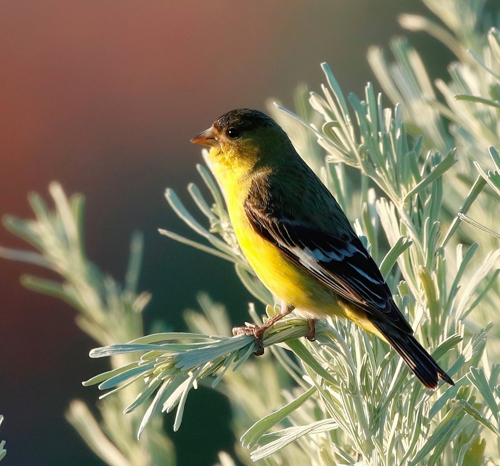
How long is the yellow bird at column 303, row 236 at its longest point (cm)?

10.3 cm

From where this photo was taken, how far away is the yellow bird at column 303, row 236 (cm)?

34.6 cm

